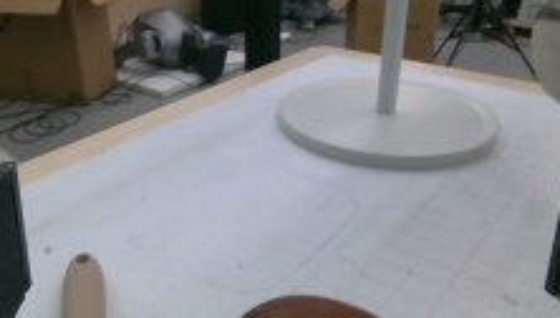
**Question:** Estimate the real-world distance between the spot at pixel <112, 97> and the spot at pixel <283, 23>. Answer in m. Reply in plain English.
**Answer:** Measured point to point, the spot at pixel <112, 97> and the spot at pixel <283, 23> are 1.61 metres apart.

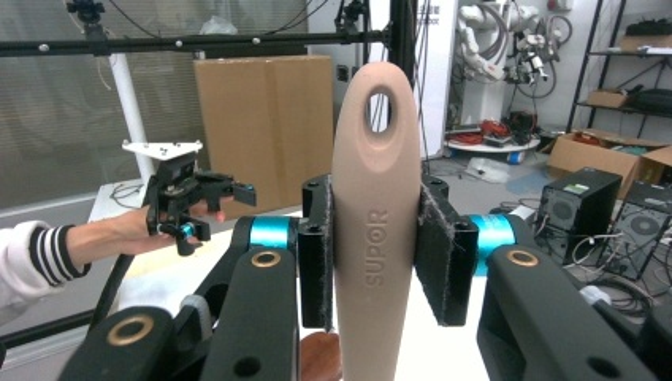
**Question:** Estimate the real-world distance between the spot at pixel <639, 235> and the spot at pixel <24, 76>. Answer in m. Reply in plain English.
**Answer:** Measured point to point, the spot at pixel <639, 235> and the spot at pixel <24, 76> are 3.35 metres apart.

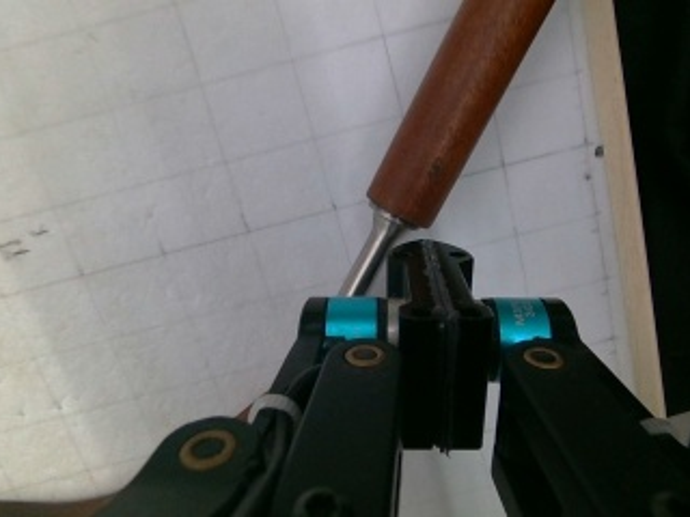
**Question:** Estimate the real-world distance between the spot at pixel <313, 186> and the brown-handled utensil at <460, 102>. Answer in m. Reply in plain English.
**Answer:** Measured point to point, the spot at pixel <313, 186> and the brown-handled utensil at <460, 102> are 0.05 metres apart.

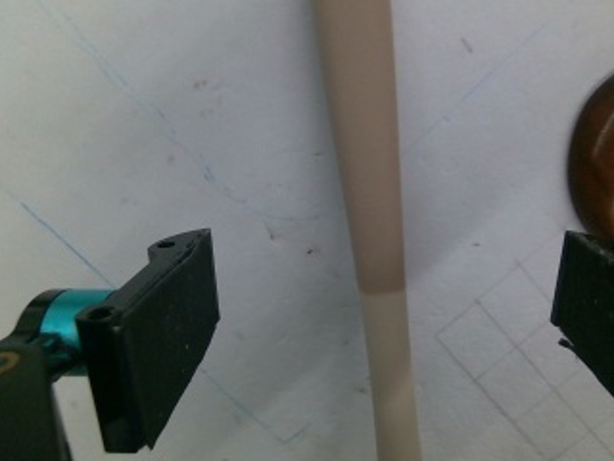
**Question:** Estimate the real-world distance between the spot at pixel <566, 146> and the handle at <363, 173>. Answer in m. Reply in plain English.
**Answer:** Measured point to point, the spot at pixel <566, 146> and the handle at <363, 173> are 0.07 metres apart.

